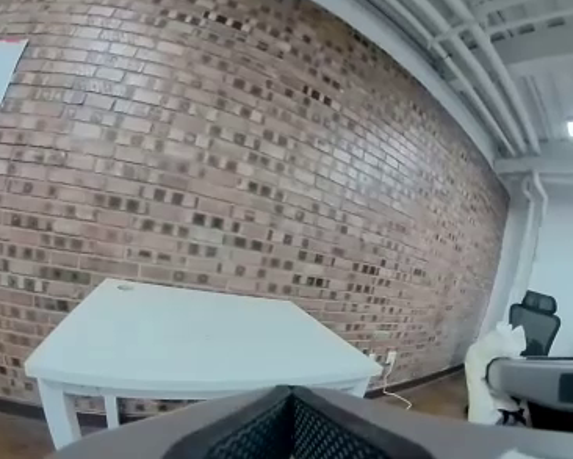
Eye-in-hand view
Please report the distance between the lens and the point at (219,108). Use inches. 36.8 in
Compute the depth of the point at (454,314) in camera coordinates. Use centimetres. 194.8 cm
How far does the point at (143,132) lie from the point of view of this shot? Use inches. 31.9 in
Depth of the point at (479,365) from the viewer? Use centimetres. 13.4 cm
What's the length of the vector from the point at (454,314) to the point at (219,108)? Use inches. 100.7 in
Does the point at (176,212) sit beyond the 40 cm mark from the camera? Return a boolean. true
